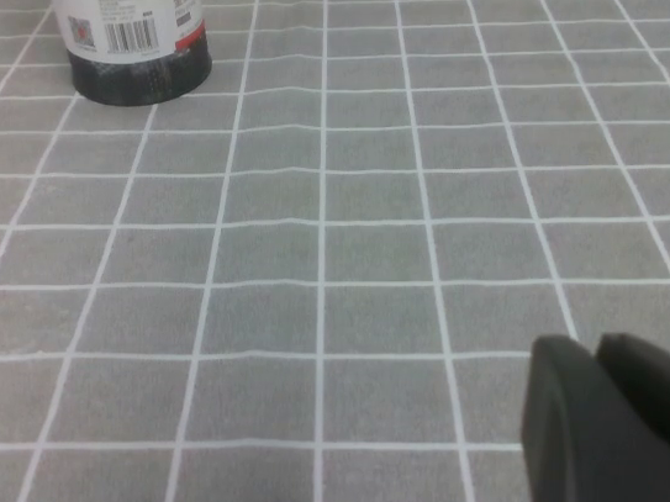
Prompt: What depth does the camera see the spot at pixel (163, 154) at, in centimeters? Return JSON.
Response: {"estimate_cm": 37.7}

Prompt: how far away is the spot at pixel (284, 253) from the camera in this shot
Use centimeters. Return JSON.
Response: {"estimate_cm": 32.2}

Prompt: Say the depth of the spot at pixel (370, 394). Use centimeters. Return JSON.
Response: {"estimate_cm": 26.6}

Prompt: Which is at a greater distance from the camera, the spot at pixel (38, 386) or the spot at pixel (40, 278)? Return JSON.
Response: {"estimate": "spot at pixel (40, 278)"}

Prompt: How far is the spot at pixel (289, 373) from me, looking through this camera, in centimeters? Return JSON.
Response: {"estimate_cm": 27.4}

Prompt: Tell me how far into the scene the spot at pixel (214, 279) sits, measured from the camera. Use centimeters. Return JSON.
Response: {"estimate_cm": 31.1}

